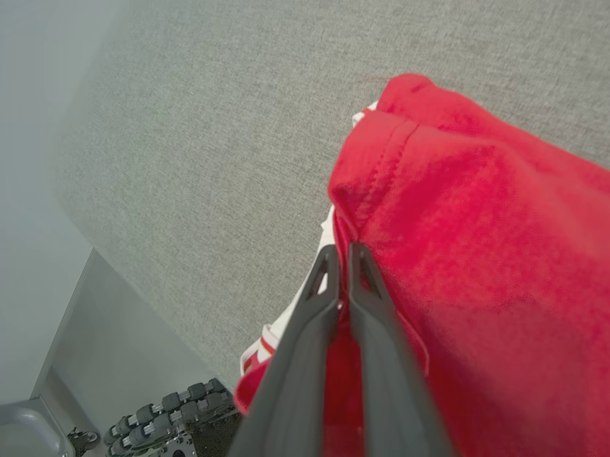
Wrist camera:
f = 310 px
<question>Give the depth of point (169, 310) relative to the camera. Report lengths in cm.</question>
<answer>Approximately 22 cm.</answer>
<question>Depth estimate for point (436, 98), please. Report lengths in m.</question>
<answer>That's 0.12 m.</answer>
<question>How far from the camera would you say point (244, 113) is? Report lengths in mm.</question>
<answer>204 mm.</answer>
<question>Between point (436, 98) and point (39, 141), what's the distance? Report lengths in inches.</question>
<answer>Roughly 21 in in a straight line.</answer>
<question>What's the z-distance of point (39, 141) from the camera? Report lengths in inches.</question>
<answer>The depth is 18 in.</answer>
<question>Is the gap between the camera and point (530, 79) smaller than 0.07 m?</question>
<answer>No</answer>
